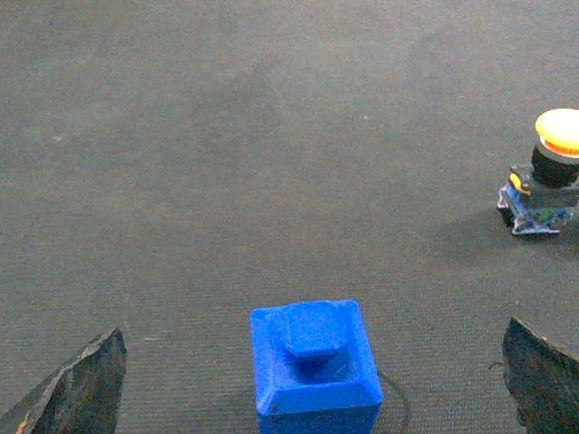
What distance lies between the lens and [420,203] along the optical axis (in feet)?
1.131

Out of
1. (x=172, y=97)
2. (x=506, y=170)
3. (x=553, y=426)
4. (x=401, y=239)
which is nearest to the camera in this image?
(x=553, y=426)

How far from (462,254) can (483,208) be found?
0.051m

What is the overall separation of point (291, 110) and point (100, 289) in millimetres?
250

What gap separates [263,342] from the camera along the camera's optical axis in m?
0.175

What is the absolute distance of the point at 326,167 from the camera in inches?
14.95

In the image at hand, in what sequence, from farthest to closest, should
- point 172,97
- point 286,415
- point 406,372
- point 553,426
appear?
point 172,97
point 406,372
point 286,415
point 553,426

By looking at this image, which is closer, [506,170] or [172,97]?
[506,170]

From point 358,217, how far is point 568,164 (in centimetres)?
13.0

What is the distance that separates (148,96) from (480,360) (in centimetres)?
39.1

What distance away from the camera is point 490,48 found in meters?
0.554

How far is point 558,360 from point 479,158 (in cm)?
32.5

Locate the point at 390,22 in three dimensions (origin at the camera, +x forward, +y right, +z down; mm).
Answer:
(618, 130, -252)

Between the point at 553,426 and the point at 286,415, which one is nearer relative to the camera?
the point at 553,426

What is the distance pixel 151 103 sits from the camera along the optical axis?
1.523 feet

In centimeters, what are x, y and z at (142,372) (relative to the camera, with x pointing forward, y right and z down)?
(24.5, -8.0, 8.5)

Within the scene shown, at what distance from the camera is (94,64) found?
1.761 feet

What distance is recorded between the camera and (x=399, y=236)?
0.319 m

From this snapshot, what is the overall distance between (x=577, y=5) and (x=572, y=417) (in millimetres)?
737

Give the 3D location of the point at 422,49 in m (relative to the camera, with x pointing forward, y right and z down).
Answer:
(0.554, 0.153, -0.194)

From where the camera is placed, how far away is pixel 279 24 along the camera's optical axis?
0.616 meters

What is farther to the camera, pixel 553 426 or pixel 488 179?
pixel 488 179

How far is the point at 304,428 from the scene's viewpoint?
0.559 feet
